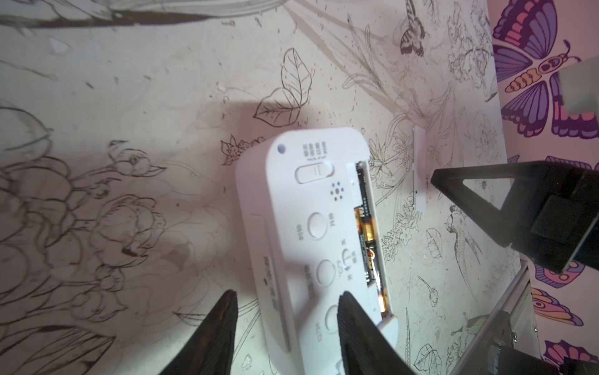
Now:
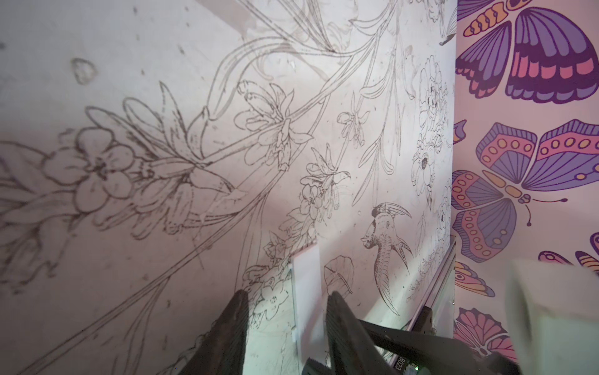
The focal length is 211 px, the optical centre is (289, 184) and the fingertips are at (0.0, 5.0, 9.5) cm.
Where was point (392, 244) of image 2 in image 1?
[466, 238]
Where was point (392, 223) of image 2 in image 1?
[464, 222]
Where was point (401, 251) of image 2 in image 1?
[473, 246]
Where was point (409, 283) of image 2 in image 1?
[483, 279]
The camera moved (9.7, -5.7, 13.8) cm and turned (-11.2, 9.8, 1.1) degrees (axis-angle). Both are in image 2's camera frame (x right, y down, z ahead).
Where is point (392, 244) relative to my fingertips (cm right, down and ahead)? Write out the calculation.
Match in image 1: (466, 238)
Lens distortion: small
Without the rotation = (466, 238) rotated by (11.2, -9.8, -1.1) degrees = (409, 189)
Disparity in y = 189 - 244 = -55 px
Pixels from centre = 189 - 184 = 5 px
Depth = (focal length * move down - pixels from centre * move ahead) / disparity = (211 * (-5.7) - 5 * 13.8) / (-55) = (-1202.7 - 69) / (-55) = -1271.7 / (-55) = 23.1 cm
Right of the camera ~ 11.4 cm
Down from the camera ~ 6.2 cm
Offset = (right, down, depth) - fingertips = (11.4, 6.2, 23.1) - (0.0, 5.0, 9.5) = (11.4, 1.2, 13.6) cm
Between the fingers? no
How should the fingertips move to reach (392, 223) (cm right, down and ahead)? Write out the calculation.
Match in image 1: (464, 222)
Lens distortion: small
Without the rotation = (464, 222) rotated by (11.2, -9.8, -1.1) degrees = (409, 176)
Disparity in y = 176 - 223 = -47 px
Pixels from centre = 176 - 184 = -8 px
Depth = (focal length * move down - pixels from centre * move ahead) / disparity = (211 * (-5.7) - (-8) * 13.8) / (-47) = (-1202.7 - (-110.4)) / (-47) = -1092.3 / (-47) = 23.2 cm
Right of the camera ~ 11.4 cm
Down from the camera ~ 4.1 cm
Offset = (right, down, depth) - fingertips = (11.4, 4.1, 23.2) - (0.0, 5.0, 9.5) = (11.4, -0.9, 13.7) cm
Between the fingers? no
